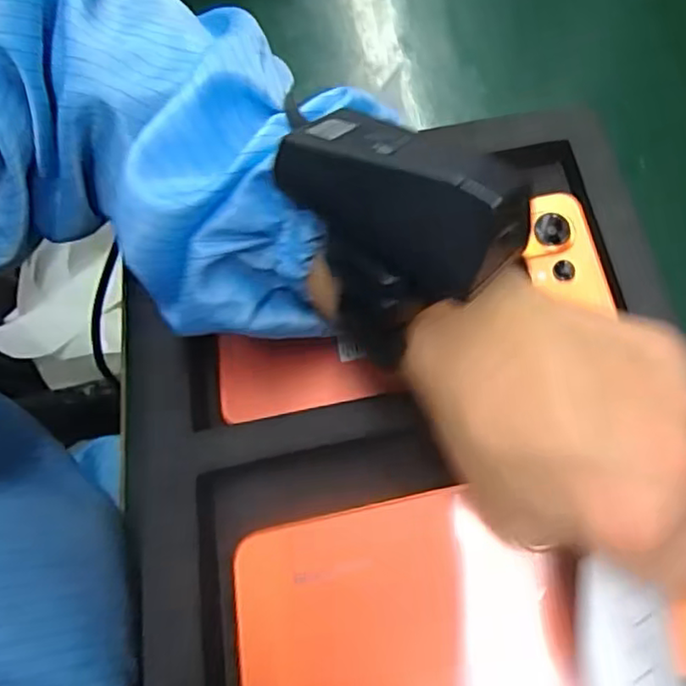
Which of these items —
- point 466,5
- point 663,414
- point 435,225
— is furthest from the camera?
point 466,5

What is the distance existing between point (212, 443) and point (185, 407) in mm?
20

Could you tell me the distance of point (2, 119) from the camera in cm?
22.2

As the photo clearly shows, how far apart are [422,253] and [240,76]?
0.296 feet

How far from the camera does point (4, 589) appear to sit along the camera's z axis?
0.772ft

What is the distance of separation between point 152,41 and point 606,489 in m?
0.204

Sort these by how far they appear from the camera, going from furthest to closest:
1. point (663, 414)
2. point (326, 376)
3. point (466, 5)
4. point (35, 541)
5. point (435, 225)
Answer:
point (466, 5) → point (326, 376) → point (35, 541) → point (663, 414) → point (435, 225)

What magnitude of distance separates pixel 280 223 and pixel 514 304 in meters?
0.079

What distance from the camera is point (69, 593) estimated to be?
25.3cm

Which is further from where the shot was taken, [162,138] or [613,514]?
[162,138]

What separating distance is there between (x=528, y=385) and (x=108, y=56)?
170 millimetres

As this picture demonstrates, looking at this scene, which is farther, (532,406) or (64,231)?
(64,231)

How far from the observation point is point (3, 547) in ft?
0.784

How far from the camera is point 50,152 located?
238 mm

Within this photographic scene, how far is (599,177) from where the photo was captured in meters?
0.273

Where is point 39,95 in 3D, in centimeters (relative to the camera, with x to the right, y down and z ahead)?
(-10.0, -8.4, 22.3)

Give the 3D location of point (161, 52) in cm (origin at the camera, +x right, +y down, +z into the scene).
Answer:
(-6.1, -9.9, 21.7)

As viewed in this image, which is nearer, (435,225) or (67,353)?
(435,225)

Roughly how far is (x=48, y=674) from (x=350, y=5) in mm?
366

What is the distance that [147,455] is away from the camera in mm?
271

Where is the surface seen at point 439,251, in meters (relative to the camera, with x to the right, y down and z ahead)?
(0.025, -0.023, 0.158)

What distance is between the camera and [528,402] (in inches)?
7.20

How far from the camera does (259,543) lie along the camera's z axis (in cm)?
26.7
